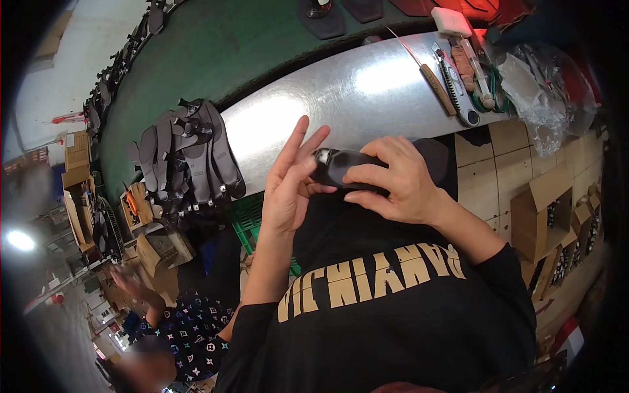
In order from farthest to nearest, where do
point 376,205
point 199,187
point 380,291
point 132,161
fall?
point 132,161, point 199,187, point 376,205, point 380,291

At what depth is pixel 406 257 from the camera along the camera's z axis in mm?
206

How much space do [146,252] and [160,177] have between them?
500 millimetres

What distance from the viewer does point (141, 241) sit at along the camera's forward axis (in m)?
0.638

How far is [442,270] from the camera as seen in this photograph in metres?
0.177

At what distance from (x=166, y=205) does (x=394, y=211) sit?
482 mm

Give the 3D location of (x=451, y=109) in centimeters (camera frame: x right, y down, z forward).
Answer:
(23.7, -14.7, 25.3)

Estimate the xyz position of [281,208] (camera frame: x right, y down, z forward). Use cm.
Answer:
(-3.5, 1.4, 23.6)

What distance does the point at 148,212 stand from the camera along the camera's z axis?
1.813 ft

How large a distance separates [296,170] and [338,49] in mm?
263

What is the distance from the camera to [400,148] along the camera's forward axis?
21.1 cm

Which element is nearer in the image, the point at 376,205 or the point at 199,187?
the point at 376,205

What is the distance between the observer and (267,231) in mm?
259

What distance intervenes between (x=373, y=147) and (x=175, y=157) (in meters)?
0.447

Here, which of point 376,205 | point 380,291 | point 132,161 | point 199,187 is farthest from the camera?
point 132,161

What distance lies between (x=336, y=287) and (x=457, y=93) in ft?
1.164

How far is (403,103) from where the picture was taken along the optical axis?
288 mm

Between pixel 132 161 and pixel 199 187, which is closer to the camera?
pixel 199 187

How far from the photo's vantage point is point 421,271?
7.28 inches

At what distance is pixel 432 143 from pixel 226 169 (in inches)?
15.87

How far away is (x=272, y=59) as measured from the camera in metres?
0.344

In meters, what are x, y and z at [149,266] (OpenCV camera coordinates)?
(-0.719, 0.312, 0.642)
